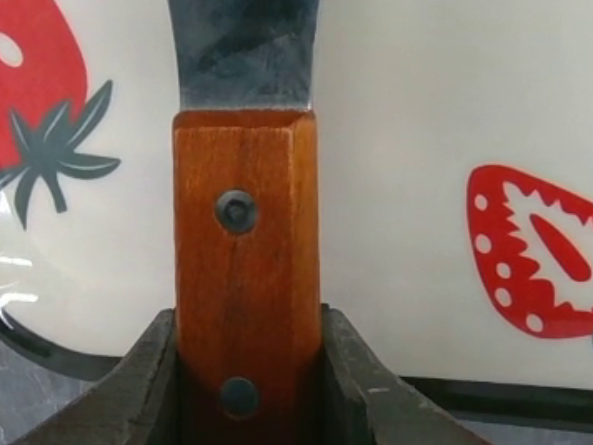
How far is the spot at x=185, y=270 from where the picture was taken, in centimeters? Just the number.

11.1

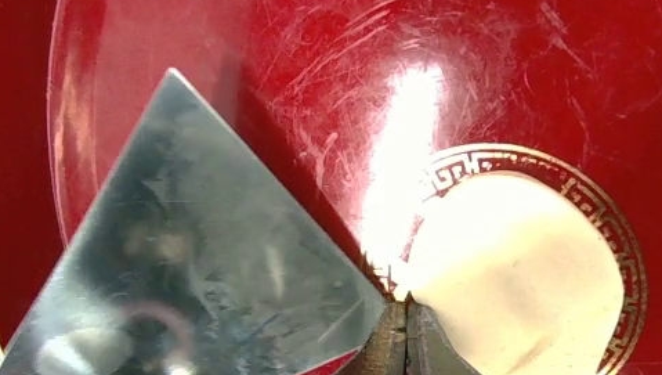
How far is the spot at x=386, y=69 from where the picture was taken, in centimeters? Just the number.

14.2

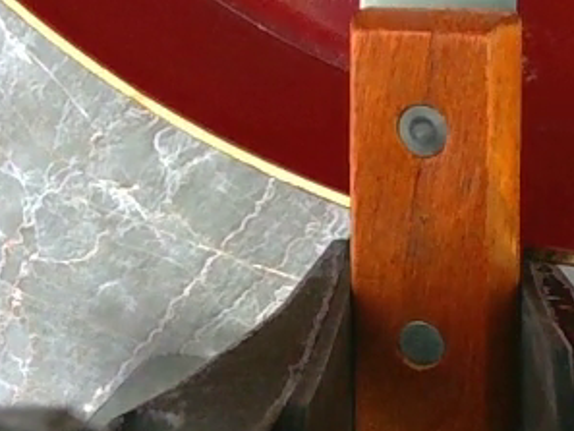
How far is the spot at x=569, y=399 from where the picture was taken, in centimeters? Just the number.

8.0

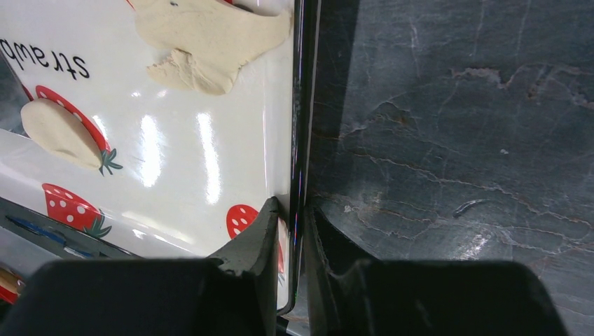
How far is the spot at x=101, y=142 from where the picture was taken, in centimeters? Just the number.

18.5

